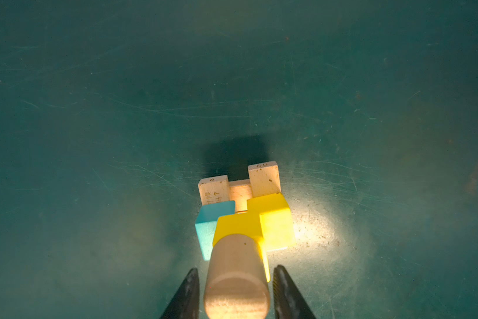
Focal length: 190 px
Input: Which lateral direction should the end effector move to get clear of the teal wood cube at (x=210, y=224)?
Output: Right.
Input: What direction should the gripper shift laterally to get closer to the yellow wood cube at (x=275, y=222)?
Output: Right.
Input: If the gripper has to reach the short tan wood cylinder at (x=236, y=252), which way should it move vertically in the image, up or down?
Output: Up.
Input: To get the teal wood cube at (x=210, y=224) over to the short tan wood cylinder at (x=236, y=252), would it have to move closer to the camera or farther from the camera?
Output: Closer.
